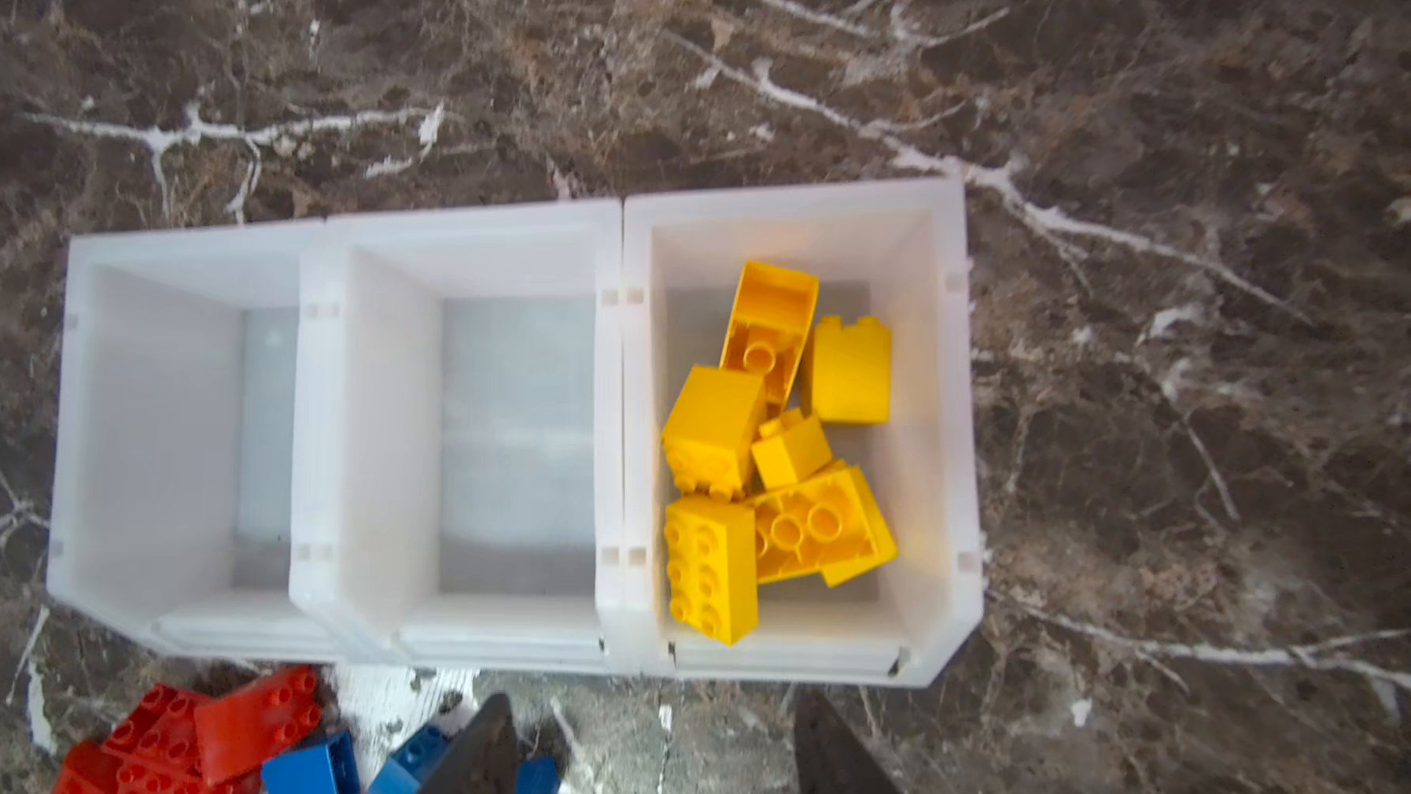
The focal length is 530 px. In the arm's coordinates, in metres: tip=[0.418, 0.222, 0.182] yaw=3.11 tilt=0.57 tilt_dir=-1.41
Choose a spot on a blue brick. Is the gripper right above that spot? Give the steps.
Blue brick: at (538, 781)
Where the gripper would land: (687, 585)
Error right in the picture ≈ -0.071 m
Error up in the picture ≈ -0.093 m
Picture right, in the arm's axes = (cos(yaw), sin(yaw)) = (cos(3.11), sin(3.11)) = (-1.000, 0.032)
Picture up, in the arm's axes = (-sin(yaw), cos(yaw)) = (-0.032, -1.000)
Move = error right × picture right + error up × picture up = -0.071 × (-1.000, 0.032) + (-0.093) × (-0.032, -1.000) = (0.074, 0.091) m
New position = tip + move = (0.418, 0.222) + (0.074, 0.091) = (0.492, 0.313) m
Distance to move = √(0.074² + 0.091²) = 0.117 m
Lined up (within 0.02 m)? 0.117 ≥ 0.02, so no
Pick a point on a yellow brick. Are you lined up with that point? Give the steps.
Yellow brick: at (711, 528)
Where the gripper would land: (687, 585)
Error right in the picture ≈ 0.010 m
Error up in the picture ≈ 0.022 m
Picture right, in the arm's axes = (cos(yaw), sin(yaw)) = (cos(3.11), sin(3.11)) = (-1.000, 0.032)
Picture up, in the arm's axes = (-sin(yaw), cos(yaw)) = (-0.032, -1.000)
Move = error right × picture right + error up × picture up = 0.010 × (-1.000, 0.032) + 0.022 × (-0.032, -1.000) = (-0.011, -0.022) m
New position = tip + move = (0.418, 0.222) + (-0.011, -0.022) = (0.407, 0.200) m
Distance to move = √((-0.011)² + (-0.022)²) = 0.025 m
Lined up (within 0.02 m)? 0.025 ≥ 0.02, so no
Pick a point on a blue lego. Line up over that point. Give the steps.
Blue lego: at (312, 784)
Where the gripper would land: (687, 585)
Error right in the picture ≈ -0.188 m
Error up in the picture ≈ -0.104 m
Picture right, in the arm's axes = (cos(yaw), sin(yaw)) = (cos(3.11), sin(3.11)) = (-1.000, 0.032)
Picture up, in the arm's axes = (-sin(yaw), cos(yaw)) = (-0.032, -1.000)
Move = error right × picture right + error up × picture up = -0.188 × (-1.000, 0.032) + (-0.104) × (-0.032, -1.000) = (0.191, 0.098) m
New position = tip + move = (0.418, 0.222) + (0.191, 0.098) = (0.609, 0.320) m
Distance to move = √(0.191² + 0.098²) = 0.215 m
Lined up before moving (within 0.02 m)? 0.215 ≥ 0.02, so no
